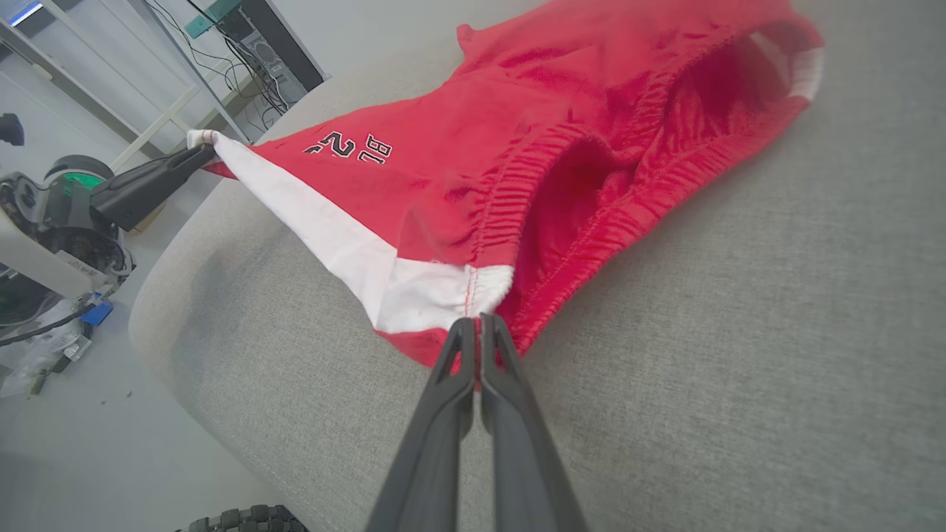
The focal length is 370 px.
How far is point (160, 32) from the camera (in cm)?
129.7
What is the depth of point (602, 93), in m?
0.190
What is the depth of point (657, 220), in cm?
13.5
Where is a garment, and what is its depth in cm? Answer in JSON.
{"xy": [553, 194], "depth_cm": 14.9}
